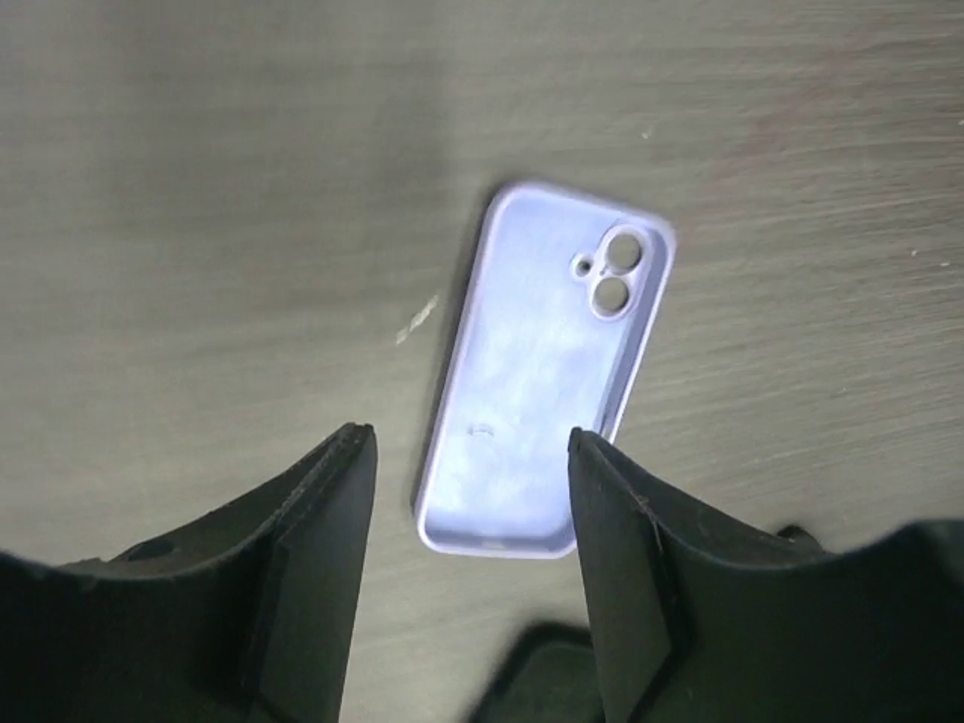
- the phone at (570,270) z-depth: 0.231 m
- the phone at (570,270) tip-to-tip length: 0.160 m
